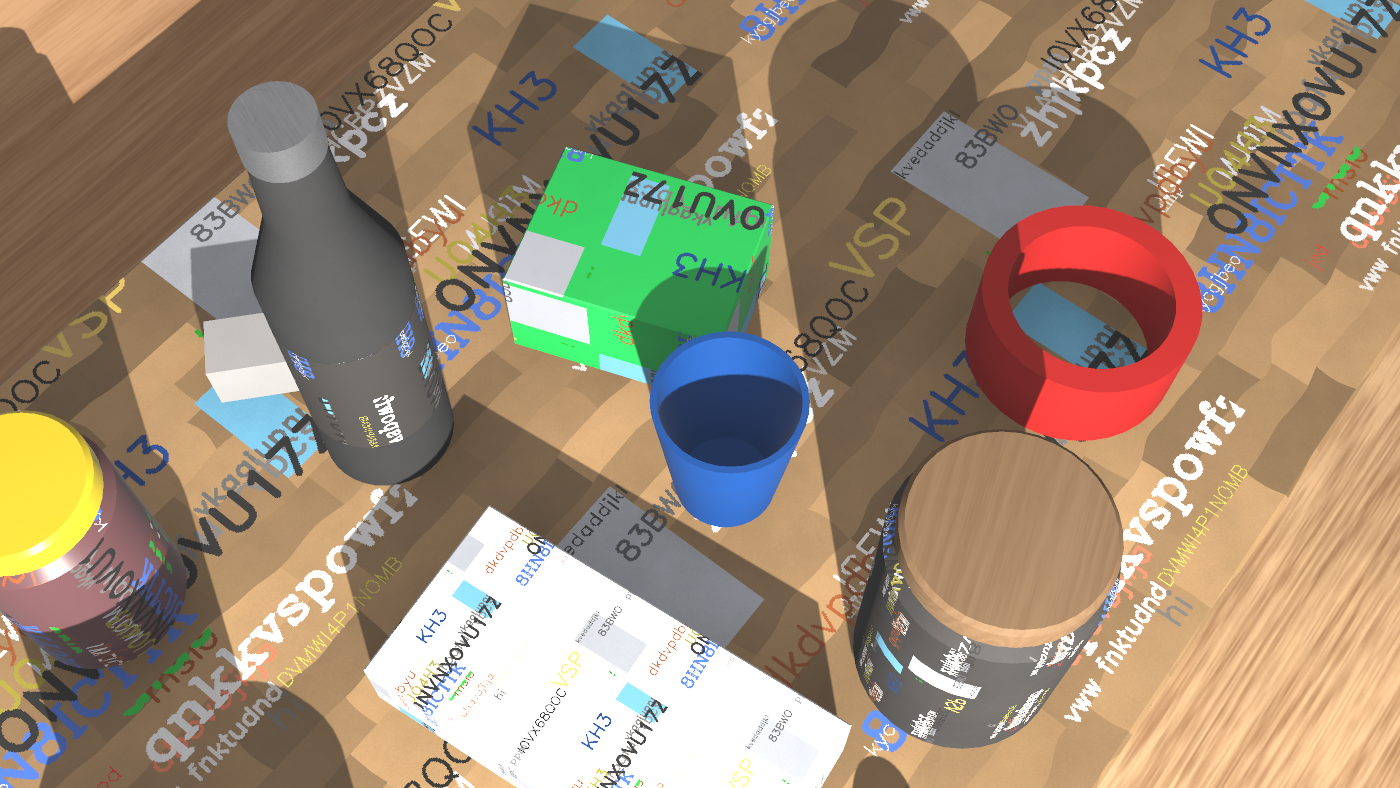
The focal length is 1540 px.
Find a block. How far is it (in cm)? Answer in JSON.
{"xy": [245, 359], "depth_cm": 70.5}
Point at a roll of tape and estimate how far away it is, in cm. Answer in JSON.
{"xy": [1106, 267], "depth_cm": 74.2}
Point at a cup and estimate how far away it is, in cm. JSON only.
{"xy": [728, 423], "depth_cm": 70.6}
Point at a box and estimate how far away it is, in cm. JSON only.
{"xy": [588, 680], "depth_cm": 62.4}
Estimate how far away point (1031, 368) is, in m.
0.683
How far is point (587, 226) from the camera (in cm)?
70.4
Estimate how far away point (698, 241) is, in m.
0.700
